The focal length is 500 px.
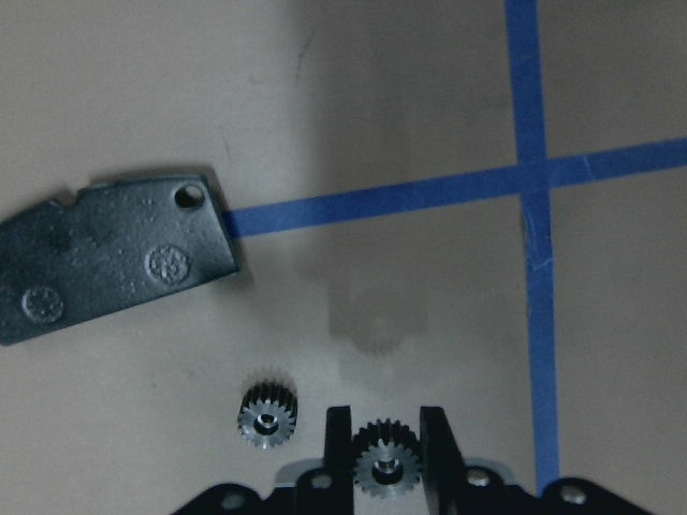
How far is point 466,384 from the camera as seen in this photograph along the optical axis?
0.637 feet

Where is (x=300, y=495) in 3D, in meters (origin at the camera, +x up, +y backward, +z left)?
(-0.051, -0.109, 0.010)

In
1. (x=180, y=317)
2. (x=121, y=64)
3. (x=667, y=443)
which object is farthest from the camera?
(x=667, y=443)

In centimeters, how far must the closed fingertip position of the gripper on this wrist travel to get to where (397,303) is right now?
4.8

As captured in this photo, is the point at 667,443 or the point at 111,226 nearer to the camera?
the point at 111,226

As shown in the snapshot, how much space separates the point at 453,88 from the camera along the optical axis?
162 millimetres

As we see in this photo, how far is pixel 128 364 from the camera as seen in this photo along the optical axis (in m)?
0.187

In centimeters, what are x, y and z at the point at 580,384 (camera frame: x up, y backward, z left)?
(-4.9, -19.6, -9.2)

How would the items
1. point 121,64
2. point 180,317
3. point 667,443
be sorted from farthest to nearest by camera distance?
point 667,443, point 180,317, point 121,64

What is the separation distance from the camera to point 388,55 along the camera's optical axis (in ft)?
0.519

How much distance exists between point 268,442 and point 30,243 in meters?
0.107

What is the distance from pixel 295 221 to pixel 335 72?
1.99 inches

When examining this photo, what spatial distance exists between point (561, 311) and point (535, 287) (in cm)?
1.5

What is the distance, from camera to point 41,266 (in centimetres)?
16.5

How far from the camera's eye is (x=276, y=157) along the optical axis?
6.54 inches

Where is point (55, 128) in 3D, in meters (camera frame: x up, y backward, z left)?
(0.043, -0.161, 0.094)

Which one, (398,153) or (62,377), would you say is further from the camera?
(62,377)

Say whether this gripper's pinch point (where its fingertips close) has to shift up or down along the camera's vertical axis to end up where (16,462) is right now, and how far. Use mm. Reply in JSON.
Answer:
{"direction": "down", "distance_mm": 24}

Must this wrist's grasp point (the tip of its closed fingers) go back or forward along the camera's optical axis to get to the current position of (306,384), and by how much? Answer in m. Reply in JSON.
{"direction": "forward", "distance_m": 0.032}

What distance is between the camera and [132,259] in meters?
0.164

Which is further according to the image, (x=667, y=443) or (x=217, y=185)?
(x=667, y=443)

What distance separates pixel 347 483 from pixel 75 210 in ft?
0.391

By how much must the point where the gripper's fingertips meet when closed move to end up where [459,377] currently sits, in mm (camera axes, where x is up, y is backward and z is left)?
(12, -33, -32)

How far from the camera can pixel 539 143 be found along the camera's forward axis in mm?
168

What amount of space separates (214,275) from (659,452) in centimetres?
19.5

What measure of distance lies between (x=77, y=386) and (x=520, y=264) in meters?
0.171

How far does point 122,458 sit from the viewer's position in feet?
0.652
